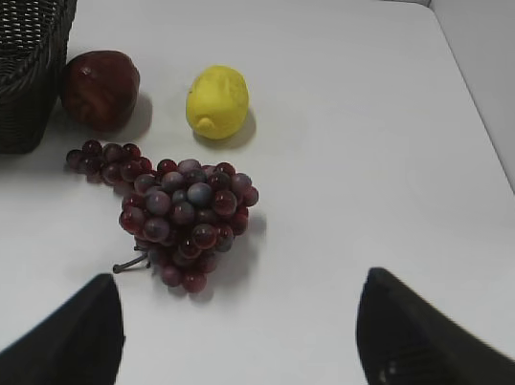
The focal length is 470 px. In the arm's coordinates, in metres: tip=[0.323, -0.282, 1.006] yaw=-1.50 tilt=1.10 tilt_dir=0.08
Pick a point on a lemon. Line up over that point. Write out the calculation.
Lemon: at (218, 101)
Going straight down, the gripper lands: below the image
Gap right in the image ≈ -0.021 m
Gap up in the image ≈ 0.302 m
Image right, in the arm's axes = (cos(yaw), sin(yaw)) = (cos(-1.50), sin(-1.50)) = (0.071, -0.997)
Image up, in the arm's axes = (-sin(yaw), cos(yaw)) = (0.997, 0.071)
Move = gap right × image right + gap up × image up = -0.021 × (0.071, -0.997) + 0.302 × (0.997, 0.071) = (0.300, 0.042) m
New position = tip + move = (0.323, -0.282) + (0.300, 0.042) = (0.623, -0.240) m
Distance to move = √(0.300² + 0.042²) = 0.303 m
Lined up before moving (within 0.02 m)? 0.303 ≥ 0.02, so no
